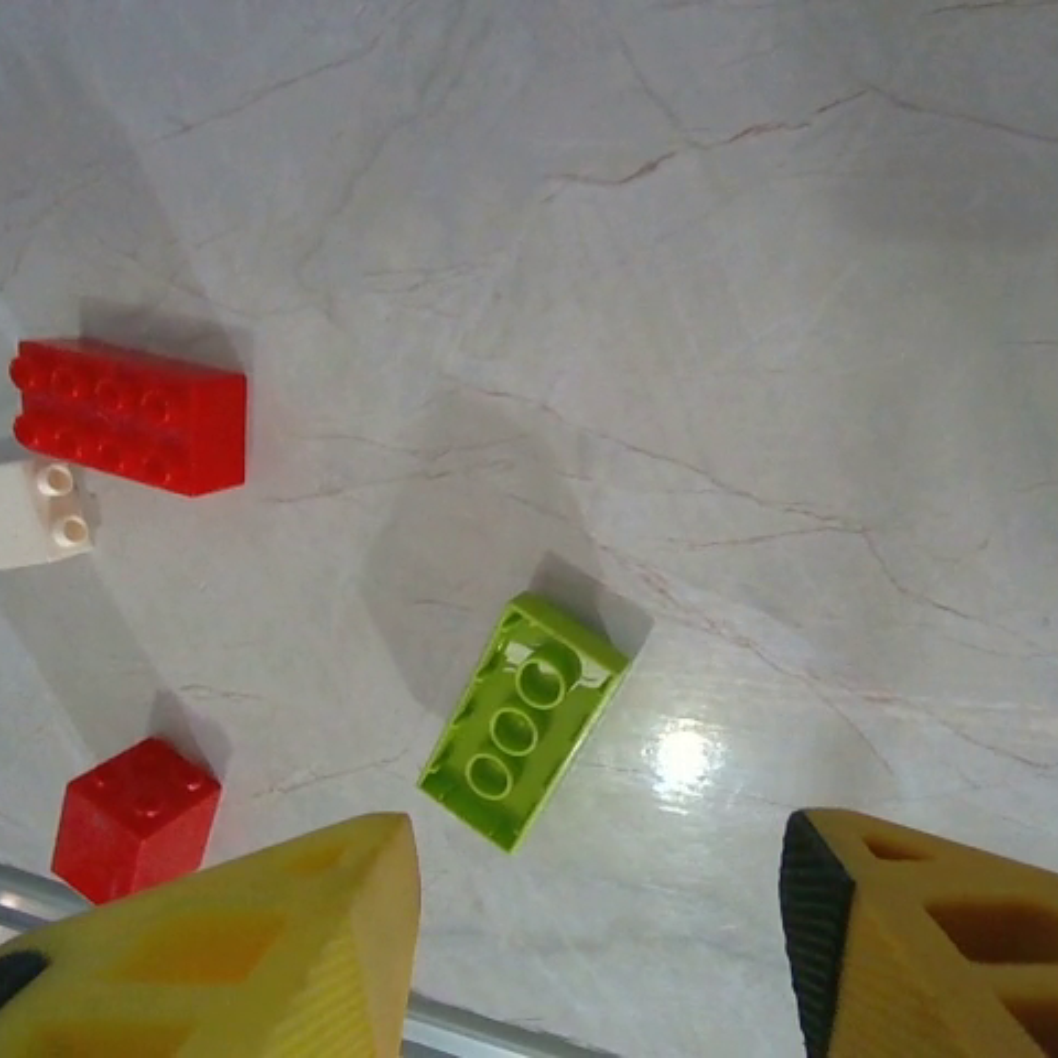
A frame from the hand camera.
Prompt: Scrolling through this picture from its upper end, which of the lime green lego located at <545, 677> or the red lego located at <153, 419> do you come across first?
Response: The red lego

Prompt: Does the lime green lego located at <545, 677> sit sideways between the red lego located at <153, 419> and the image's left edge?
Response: No

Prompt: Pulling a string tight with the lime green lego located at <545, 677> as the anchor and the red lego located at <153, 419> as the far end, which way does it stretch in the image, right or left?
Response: Left

